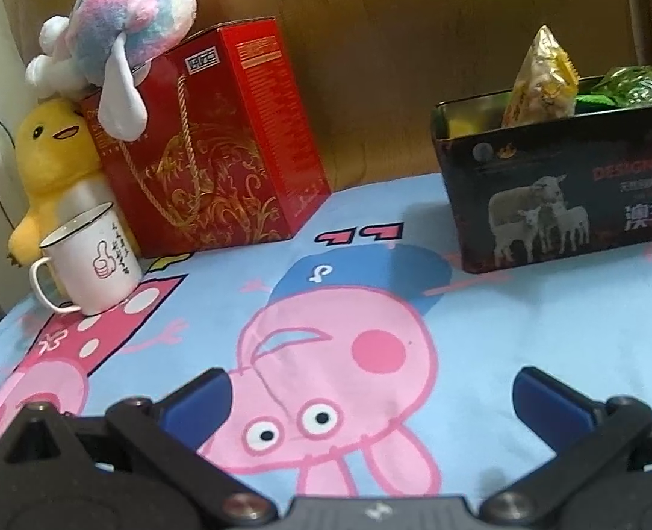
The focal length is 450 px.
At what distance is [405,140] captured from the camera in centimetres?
45.0

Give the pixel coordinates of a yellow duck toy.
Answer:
(52,155)

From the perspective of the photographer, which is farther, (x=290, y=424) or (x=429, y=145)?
(x=429, y=145)

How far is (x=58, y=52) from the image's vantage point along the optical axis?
362mm

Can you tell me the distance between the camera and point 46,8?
43.6 cm

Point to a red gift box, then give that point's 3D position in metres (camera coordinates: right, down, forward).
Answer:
[211, 137], at (-0.099, -0.107, 0.363)

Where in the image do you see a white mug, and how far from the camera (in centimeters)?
(91, 261), 37.1 centimeters

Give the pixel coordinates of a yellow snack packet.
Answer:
(545,80)

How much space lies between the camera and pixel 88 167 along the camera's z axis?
421mm

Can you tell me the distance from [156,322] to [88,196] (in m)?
0.194

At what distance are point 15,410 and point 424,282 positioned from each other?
1.087 feet

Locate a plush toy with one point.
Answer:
[127, 17]

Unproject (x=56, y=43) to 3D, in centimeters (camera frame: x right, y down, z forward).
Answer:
(-29.2, -23.0, 36.8)

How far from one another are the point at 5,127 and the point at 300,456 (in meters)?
0.706

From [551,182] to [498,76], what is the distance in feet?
0.769

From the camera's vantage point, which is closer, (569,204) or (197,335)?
(569,204)

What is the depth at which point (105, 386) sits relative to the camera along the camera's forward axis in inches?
10.97

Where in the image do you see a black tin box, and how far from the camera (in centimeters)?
[596,203], 21.2 centimeters

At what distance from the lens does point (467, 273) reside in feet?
0.837

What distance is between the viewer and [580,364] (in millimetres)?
168

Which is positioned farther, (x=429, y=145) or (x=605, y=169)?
(x=429, y=145)

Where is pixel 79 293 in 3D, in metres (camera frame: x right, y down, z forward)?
(-0.235, 0.026, 0.380)

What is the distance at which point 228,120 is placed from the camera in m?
0.350
